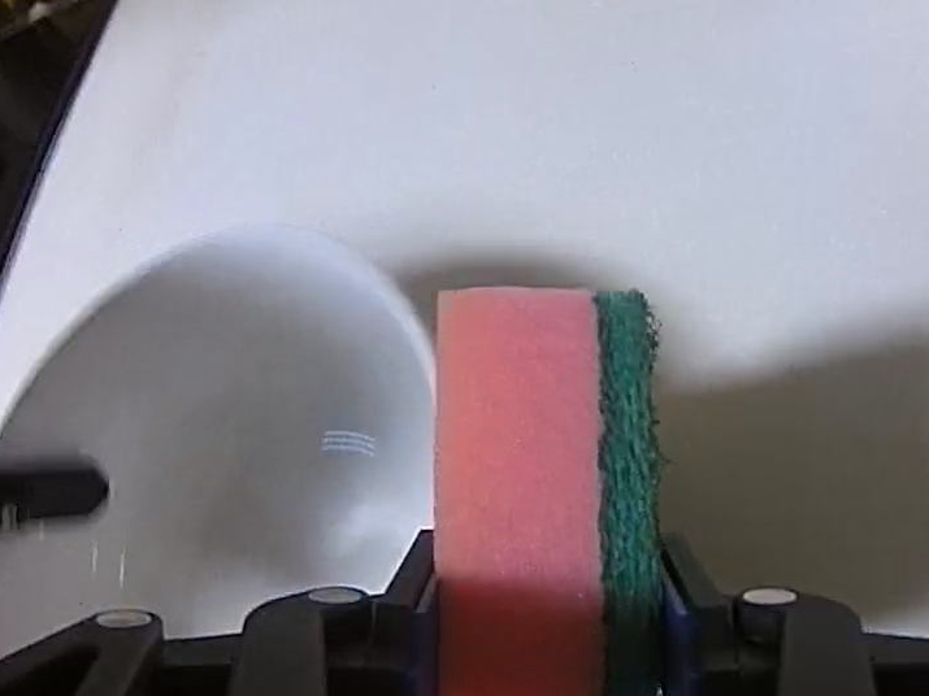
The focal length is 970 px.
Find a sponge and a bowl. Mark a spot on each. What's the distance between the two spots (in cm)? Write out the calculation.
Sponge: pixel (548, 521), depth ≈ 11.7 cm
Bowl: pixel (241, 417), depth ≈ 26.2 cm
Offset in the image plane ≈ 8.6 cm
Depth offset = 26.2 - 11.7 = 14.5 cm
Total distance = sqrt(offset in the image plane^2 + depth offset^2) = sqrt(8.6^2 + 14.5^2) = 16.9 cm
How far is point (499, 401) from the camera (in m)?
0.123
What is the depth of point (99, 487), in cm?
25.9
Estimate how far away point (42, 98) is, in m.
0.482
